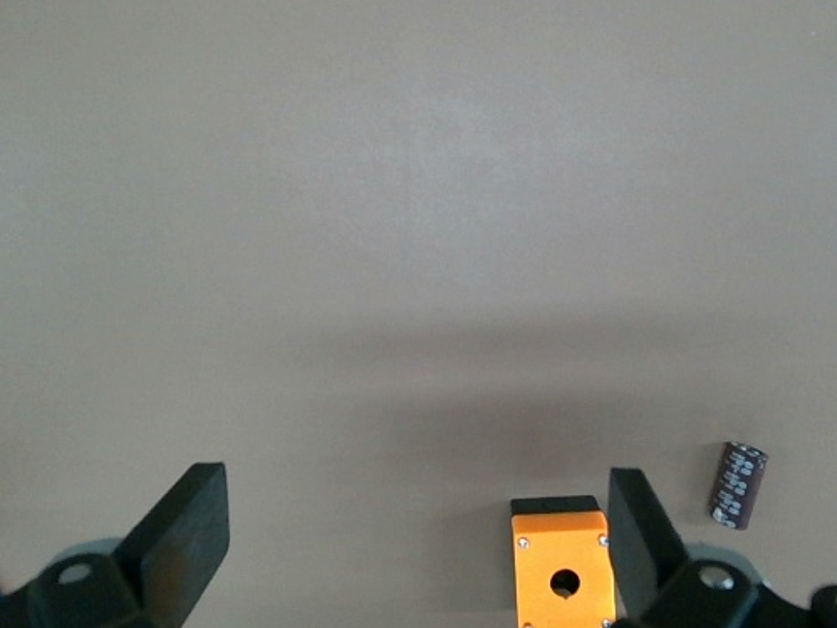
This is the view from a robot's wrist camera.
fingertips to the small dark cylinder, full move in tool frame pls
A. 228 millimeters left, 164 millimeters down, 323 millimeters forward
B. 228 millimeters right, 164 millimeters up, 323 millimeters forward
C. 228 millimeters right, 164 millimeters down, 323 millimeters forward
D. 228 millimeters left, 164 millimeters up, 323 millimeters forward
C. 228 millimeters right, 164 millimeters down, 323 millimeters forward
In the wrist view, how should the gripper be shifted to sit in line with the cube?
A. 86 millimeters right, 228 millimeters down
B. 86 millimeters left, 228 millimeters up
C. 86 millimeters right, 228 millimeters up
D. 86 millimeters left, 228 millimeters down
A. 86 millimeters right, 228 millimeters down
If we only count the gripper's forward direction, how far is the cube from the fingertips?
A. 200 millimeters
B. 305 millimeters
B. 305 millimeters
